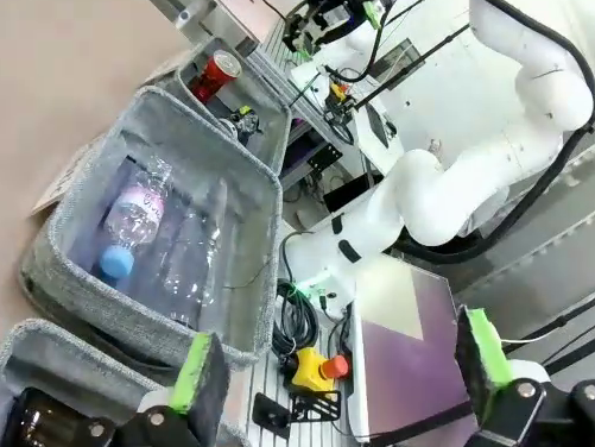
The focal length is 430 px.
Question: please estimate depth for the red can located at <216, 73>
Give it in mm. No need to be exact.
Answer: 607

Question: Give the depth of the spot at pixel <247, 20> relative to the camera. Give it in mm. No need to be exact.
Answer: 1605

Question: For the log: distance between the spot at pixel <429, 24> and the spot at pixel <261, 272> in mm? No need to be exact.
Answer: 2870

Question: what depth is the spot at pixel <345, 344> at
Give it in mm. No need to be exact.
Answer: 952

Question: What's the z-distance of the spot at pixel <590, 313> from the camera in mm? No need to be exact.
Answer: 2213

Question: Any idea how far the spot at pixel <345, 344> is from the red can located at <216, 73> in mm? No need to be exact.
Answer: 647

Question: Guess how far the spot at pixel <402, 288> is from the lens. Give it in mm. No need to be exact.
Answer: 1136

